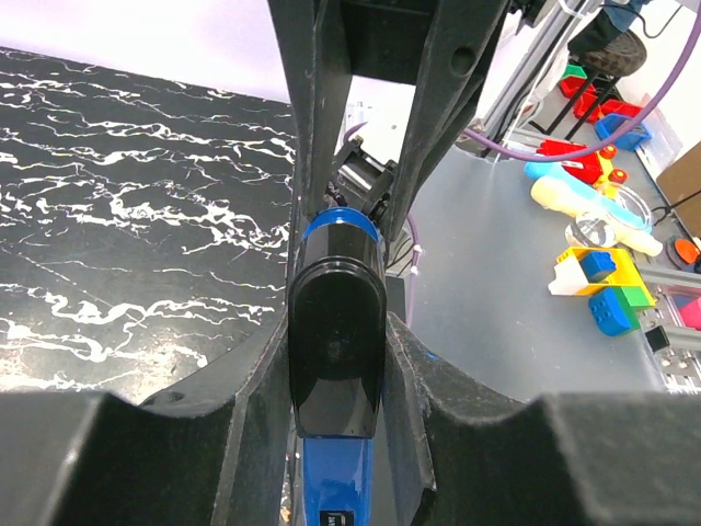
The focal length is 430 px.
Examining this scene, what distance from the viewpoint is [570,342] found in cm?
57.8

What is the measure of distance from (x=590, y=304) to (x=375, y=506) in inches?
17.00

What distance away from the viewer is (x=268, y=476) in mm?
98

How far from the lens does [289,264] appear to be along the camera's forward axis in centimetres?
52.8

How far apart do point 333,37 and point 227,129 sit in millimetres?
496

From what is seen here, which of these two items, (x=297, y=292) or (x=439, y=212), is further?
(x=439, y=212)

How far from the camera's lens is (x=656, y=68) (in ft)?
7.728

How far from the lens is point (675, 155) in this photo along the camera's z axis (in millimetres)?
2220

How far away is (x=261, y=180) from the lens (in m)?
0.590

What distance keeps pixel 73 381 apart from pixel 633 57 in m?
1.770

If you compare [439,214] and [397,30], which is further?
[439,214]

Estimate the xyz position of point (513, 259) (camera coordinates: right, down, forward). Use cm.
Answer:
(25.3, -1.1, 63.4)

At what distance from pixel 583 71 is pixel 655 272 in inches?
96.96

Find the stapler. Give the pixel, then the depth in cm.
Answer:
(335, 318), 11.6 cm

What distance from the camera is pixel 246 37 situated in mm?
623

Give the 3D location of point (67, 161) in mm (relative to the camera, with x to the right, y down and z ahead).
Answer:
(-342, -130, 527)

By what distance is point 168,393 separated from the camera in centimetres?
7.6

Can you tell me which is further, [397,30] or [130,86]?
[130,86]
